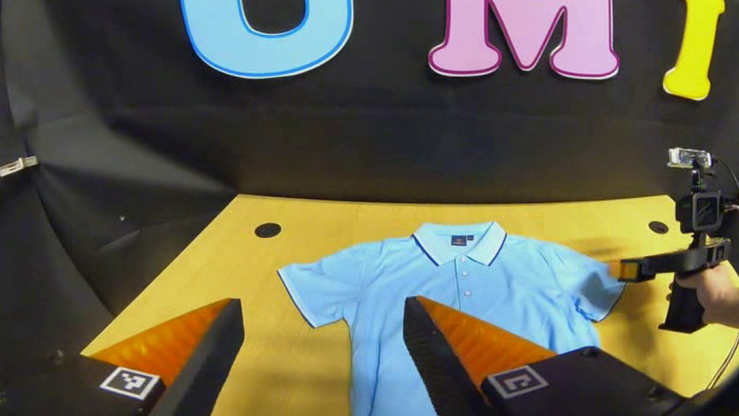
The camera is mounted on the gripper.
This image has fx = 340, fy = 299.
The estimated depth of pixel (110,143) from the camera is 57 centimetres.
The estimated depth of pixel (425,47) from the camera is 46 centimetres.
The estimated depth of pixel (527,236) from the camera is 59 centimetres.
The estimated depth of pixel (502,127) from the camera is 56 centimetres.
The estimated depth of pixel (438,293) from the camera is 48 centimetres.
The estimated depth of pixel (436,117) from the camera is 55 centimetres.
